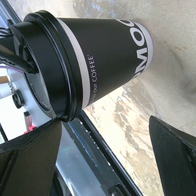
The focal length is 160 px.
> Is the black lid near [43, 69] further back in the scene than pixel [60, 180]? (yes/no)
no
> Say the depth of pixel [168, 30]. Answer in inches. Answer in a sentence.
Pixel [168, 30] has a depth from the camera of 5.9 in.
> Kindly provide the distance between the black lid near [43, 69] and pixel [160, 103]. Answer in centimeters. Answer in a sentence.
Measured in 3D, the distance from the black lid near [43, 69] to pixel [160, 103] is 14.1 cm.
